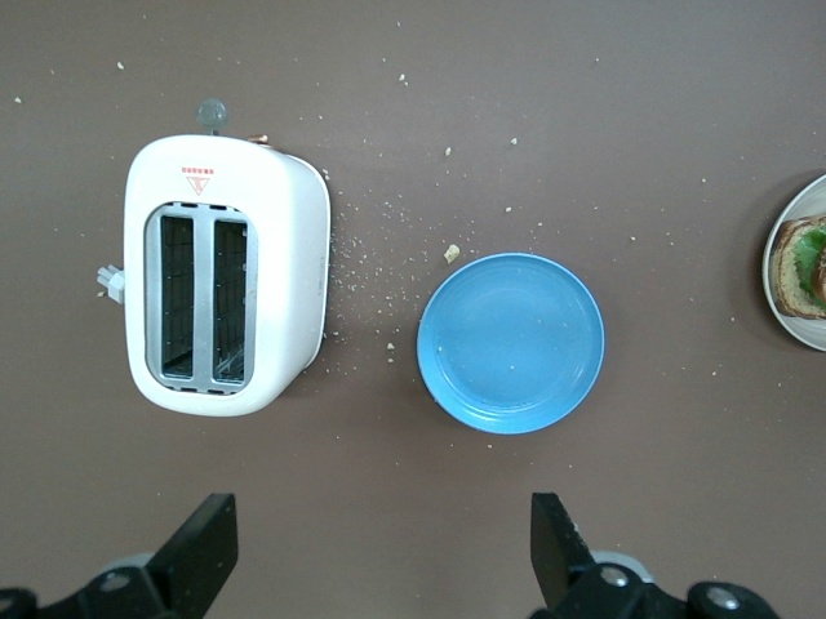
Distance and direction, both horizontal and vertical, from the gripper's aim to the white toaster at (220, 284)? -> 14.7 cm left and 6.6 cm up in the end effector's frame.
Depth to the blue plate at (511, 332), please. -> About 54.6 cm from the camera.
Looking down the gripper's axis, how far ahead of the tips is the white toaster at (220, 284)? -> Still 24.0 cm.
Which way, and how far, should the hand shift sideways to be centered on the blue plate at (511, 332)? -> About 11.3 cm right.
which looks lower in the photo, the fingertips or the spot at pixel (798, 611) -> In the photo, the spot at pixel (798, 611) appears lower than the fingertips.
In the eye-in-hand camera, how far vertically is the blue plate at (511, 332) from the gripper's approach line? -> Just 1.0 cm up.
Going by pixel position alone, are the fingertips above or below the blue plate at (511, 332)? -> In the picture, the fingertips are below the blue plate at (511, 332).
